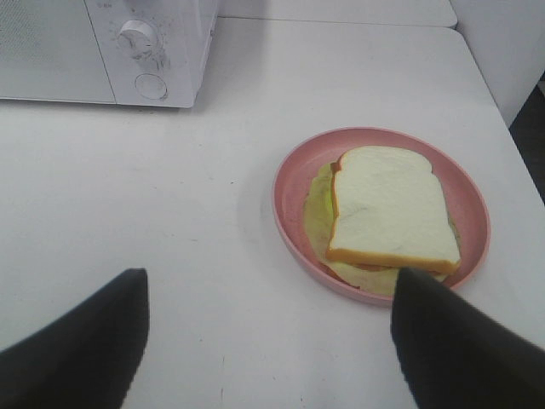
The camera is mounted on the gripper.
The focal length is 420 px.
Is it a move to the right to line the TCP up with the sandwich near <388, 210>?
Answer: Yes
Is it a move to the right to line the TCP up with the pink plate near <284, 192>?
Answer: Yes
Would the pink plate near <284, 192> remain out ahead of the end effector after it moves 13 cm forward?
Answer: Yes
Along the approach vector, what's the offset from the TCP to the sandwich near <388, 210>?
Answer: 24.5 cm
